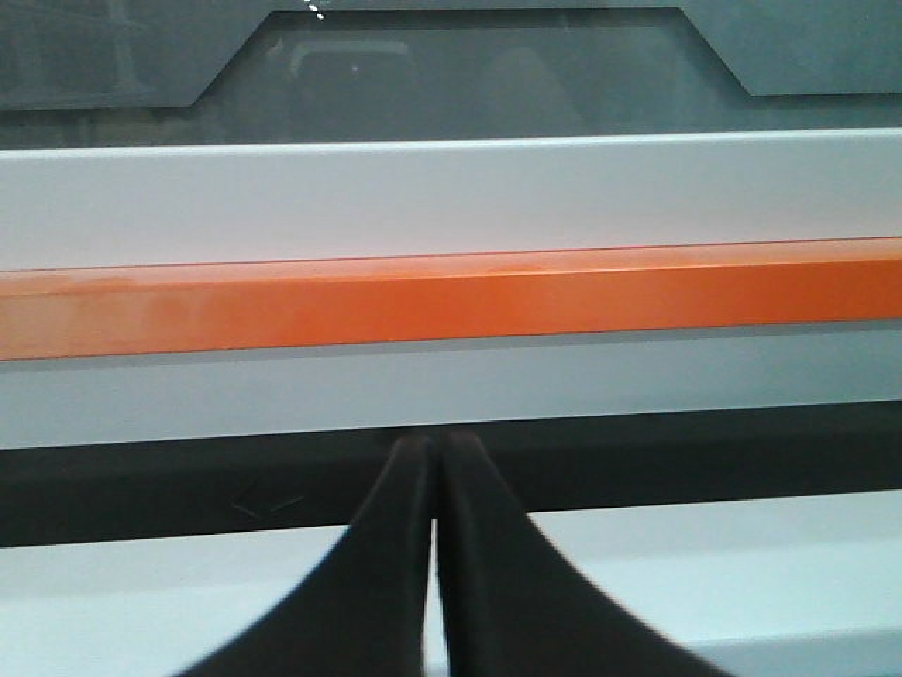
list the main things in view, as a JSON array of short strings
["orange horizontal bar", "white/pale panels", "black horizontal strip", "dark glassy panel", "dark gripper fingers"]
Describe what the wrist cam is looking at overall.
A close-up of a pale, appliance-like front made of horizontal bands, with an orange bar running across the full width and a black strip below it. Above is a dark glassy panel with faint reflections. Dark, blurry gripper fingers come up from the bottom centre.
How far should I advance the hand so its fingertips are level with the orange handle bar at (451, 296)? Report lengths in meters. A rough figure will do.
0.10 m
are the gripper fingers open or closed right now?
nearly closed, tips together
